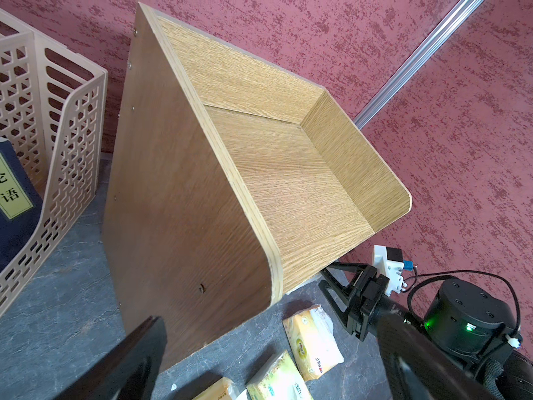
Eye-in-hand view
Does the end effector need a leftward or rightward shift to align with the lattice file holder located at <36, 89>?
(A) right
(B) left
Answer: B
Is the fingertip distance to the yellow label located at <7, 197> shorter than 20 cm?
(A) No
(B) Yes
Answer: A
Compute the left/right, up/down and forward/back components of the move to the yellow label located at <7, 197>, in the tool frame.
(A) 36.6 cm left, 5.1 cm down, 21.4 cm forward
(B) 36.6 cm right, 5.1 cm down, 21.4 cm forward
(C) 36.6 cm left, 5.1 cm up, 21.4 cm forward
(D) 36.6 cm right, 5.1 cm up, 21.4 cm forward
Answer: A
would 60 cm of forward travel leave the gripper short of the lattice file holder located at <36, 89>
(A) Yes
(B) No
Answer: B
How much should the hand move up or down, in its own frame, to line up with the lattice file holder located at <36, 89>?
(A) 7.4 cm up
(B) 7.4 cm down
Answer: A
